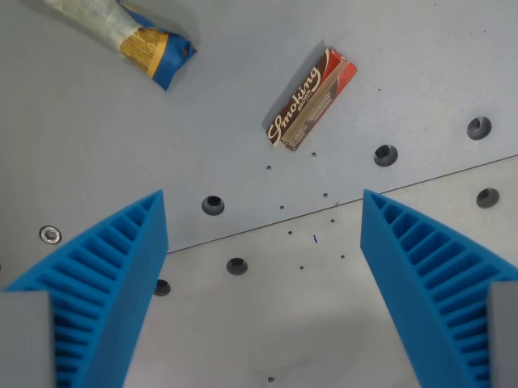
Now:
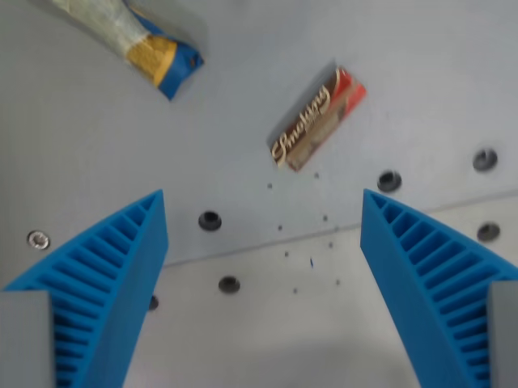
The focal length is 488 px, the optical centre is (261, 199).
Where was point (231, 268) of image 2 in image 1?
[238, 250]
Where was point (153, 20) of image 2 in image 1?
[143, 13]
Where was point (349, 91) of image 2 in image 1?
[339, 70]
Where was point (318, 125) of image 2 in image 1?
[311, 105]
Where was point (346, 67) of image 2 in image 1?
[336, 47]
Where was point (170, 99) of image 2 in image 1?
[165, 89]
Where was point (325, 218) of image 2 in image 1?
[325, 195]
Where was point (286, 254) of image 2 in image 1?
[290, 232]
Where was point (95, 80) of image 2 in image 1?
[93, 76]
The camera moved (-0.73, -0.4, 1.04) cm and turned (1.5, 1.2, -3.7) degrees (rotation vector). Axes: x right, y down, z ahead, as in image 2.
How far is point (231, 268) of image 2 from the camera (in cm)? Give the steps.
Same point in image 1: (238, 250)
Lens distortion: small
With the camera's turn undone = (238, 250) rotated by (-1.5, -1.2, 3.7) degrees = (224, 261)
Shift in x = 224 − 231 = -7 px, too small to triangulate
Estimated depth ≈ 40.1 cm
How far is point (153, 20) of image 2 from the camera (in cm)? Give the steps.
Same point in image 1: (143, 13)
Lens distortion: small
With the camera's turn undone = (143, 13) rotated by (-1.5, -1.2, 3.7) degrees = (145, 19)
Shift in x = 145 − 153 = -8 px, too small to triangulate
Estimated depth ≈ 32.1 cm
